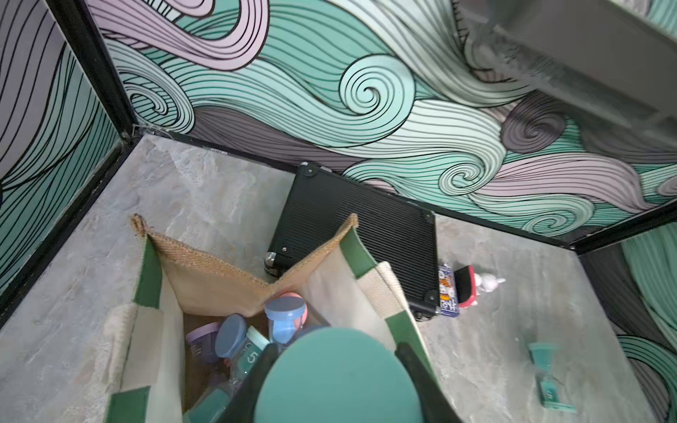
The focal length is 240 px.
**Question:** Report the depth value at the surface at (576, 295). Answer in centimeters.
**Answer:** About 59 cm from the camera.

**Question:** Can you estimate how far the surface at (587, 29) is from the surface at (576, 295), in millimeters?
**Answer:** Around 657 mm, point to point.

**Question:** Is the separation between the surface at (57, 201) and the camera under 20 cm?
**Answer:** nope

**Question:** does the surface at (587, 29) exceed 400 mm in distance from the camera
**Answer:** nope

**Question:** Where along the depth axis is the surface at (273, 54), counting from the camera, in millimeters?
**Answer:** Somewhere near 375 mm.

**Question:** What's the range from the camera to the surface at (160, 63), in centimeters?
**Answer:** 39 cm, roughly.

